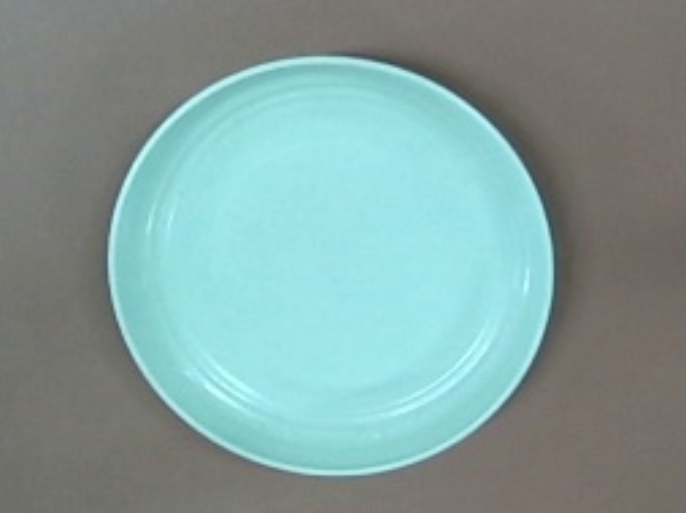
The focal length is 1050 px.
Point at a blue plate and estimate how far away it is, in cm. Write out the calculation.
Position in the image: (333, 238)
Edges: (109, 265), (552, 265)
Size in the image = 552 - 109 = 443 px
Actual size ≈ 19.8 cm
Distance = focal length · actual size / size in the image = 1050 · 19.8 / 443 = 46.9 cm
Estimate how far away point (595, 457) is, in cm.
52.6
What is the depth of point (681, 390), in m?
0.516
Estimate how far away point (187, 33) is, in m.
0.455
